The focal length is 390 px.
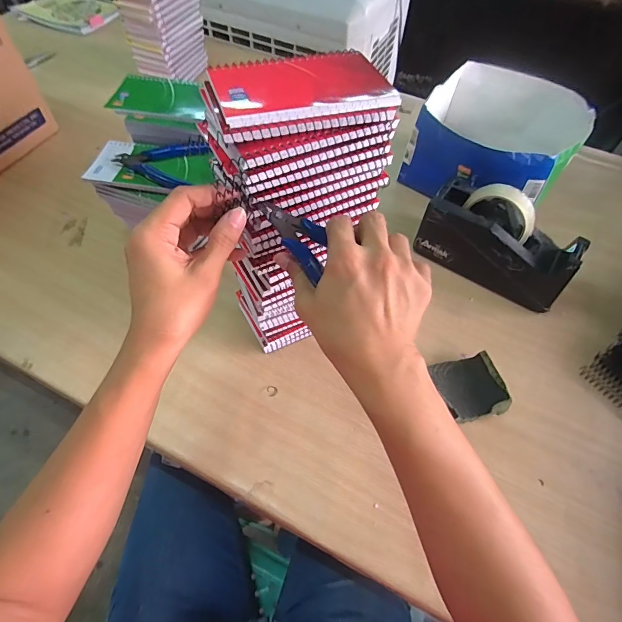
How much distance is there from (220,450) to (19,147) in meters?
0.66

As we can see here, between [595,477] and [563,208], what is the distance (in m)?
0.47

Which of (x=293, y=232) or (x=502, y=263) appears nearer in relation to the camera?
(x=293, y=232)

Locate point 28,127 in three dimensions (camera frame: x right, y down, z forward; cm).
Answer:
(-50.1, -32.5, 68.4)

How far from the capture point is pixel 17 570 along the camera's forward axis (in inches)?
9.92

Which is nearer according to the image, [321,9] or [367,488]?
[367,488]

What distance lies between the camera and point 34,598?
0.26 meters

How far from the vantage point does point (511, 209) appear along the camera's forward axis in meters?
0.49

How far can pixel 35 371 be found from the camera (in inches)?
18.36

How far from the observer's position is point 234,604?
48.2 centimetres

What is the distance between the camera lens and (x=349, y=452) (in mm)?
410

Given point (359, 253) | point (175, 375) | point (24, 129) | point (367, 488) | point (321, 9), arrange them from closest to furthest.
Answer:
point (359, 253) → point (367, 488) → point (175, 375) → point (24, 129) → point (321, 9)

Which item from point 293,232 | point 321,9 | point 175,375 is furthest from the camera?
point 321,9

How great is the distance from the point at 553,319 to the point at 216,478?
0.48m

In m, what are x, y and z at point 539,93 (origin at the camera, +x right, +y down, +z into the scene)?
(0.364, -0.347, 0.615)

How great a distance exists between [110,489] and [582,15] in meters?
2.49

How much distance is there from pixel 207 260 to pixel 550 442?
42.1 cm

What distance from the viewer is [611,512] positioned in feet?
1.31

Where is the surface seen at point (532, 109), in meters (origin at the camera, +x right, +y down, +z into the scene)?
(0.364, -0.332, 0.633)

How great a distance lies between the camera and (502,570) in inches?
8.76

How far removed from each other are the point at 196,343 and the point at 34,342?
19.7 cm

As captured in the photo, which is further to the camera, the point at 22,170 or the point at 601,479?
the point at 22,170

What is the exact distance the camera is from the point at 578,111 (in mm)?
581
